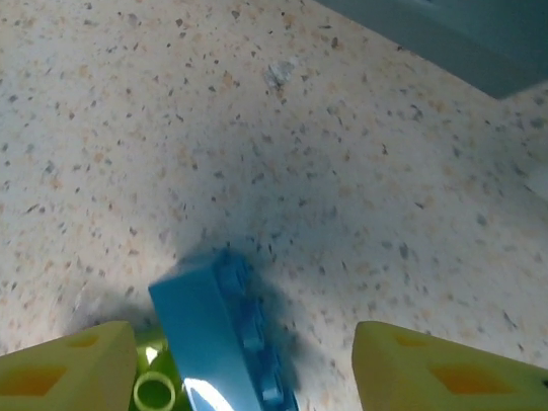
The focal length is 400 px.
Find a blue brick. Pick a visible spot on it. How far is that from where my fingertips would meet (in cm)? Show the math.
Where the fingertips would meet: pixel (243, 340), depth ≈ 9.3 cm
Blue brick: pixel (228, 363), depth ≈ 10.8 cm
Ahead = object depth - fingertip depth = 10.8 - 9.3 = 1.5 cm
Right of the fingertips ≈ -0.4 cm
Down from the fingertips ≈ 1.2 cm
Straight-line distance = √(ahead² + right² + down²) = √(1.5² + (-0.4)² + 1.2²) = 2.0 cm
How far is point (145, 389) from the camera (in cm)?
12.3
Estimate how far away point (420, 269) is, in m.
0.131
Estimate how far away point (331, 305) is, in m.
0.135
